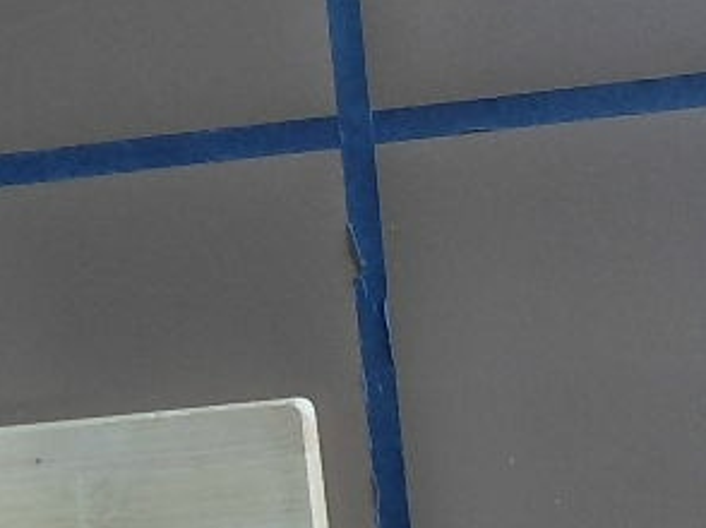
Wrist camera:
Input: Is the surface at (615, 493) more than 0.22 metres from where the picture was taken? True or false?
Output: true
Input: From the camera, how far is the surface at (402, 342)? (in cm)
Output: roughly 33.7 centimetres
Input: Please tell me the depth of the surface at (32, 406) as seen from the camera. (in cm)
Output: roughly 35.9 centimetres
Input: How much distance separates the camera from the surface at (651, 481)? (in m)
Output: roughly 0.322 metres
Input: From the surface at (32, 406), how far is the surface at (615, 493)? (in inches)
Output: roughly 7.2 inches
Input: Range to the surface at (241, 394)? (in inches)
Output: roughly 13.6 inches
